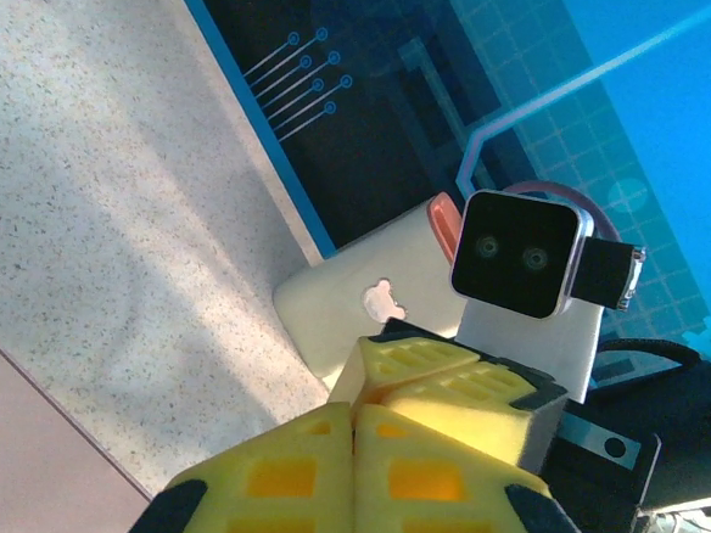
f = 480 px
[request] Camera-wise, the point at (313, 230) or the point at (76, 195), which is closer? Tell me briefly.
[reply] Looks like the point at (76, 195).
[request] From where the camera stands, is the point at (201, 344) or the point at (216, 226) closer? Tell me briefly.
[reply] The closer one is the point at (201, 344).
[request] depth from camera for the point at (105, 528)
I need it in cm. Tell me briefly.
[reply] Around 20.4 cm.
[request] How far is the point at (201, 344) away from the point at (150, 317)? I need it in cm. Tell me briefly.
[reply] The distance is about 5.4 cm.
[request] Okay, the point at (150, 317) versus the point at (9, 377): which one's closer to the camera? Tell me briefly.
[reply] Pretty sure it's the point at (9, 377).
